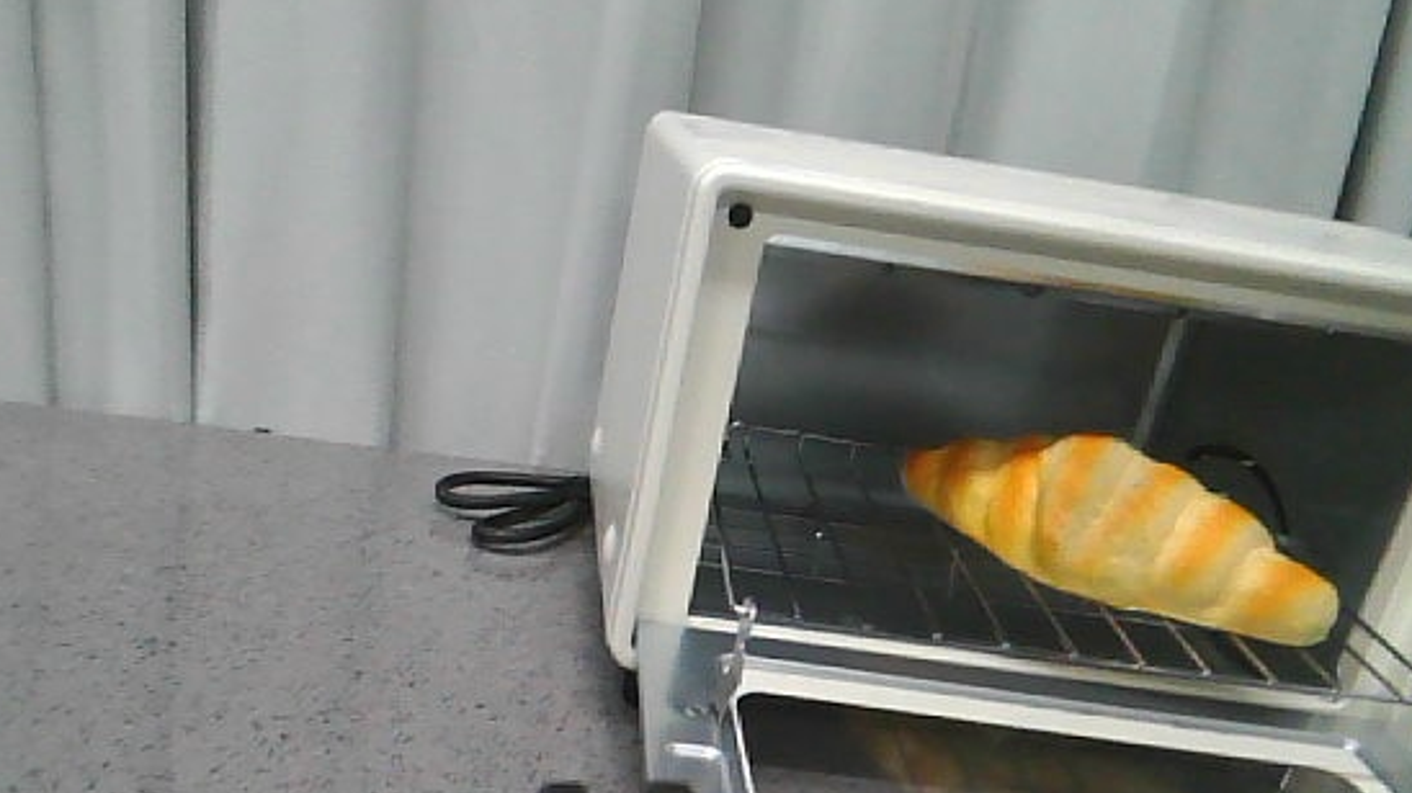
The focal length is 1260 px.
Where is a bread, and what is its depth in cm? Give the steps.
Location: (1101, 521)
Endpoints: (1100, 601), (1147, 459)
Span in the image = √((1147 − 1100)² + (601 − 459)²) = 150 px
Actual span ≈ 5.4 cm
Distance = focal length × actual span / span in the image = 1260 × 5.4 / 150 = 45.4 cm
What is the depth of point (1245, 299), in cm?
42.0
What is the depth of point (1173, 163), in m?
0.700
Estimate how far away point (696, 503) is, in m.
0.439
